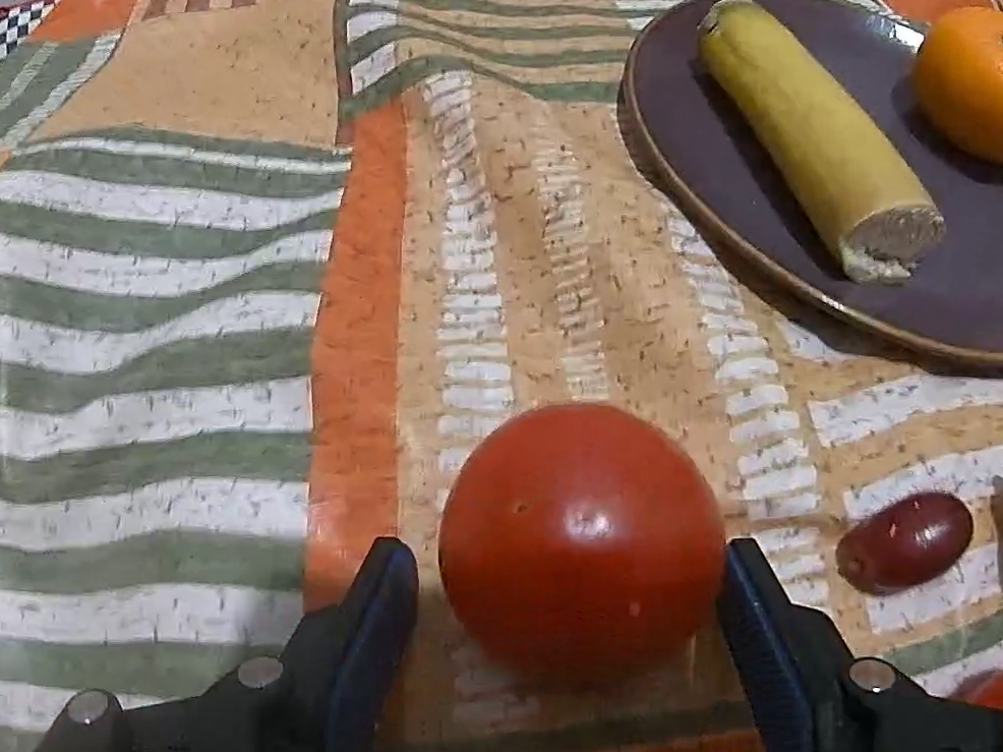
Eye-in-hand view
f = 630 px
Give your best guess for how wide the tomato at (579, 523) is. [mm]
The tomato at (579, 523): about 46 mm.

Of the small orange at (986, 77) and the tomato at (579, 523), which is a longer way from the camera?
the small orange

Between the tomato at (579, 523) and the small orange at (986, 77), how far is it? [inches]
About 8.5 in.

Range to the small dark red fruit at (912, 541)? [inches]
The depth is 4.4 in.

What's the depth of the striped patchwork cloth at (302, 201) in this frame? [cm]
The striped patchwork cloth at (302, 201) sits about 17.0 cm away.

